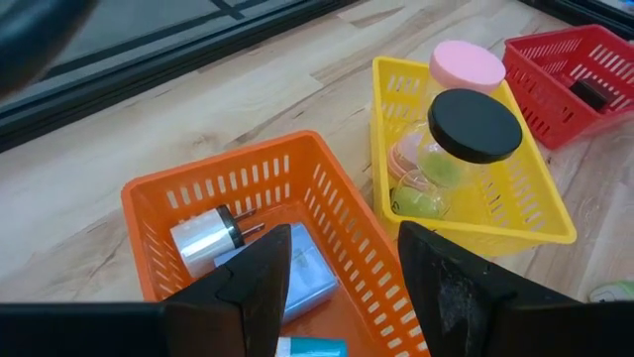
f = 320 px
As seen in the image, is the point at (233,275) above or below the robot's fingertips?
below
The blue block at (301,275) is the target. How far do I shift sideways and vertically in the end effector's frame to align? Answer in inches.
0.8 inches left, 2.0 inches down
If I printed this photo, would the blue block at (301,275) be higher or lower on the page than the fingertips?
lower
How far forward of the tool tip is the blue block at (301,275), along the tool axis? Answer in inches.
~2.0 inches
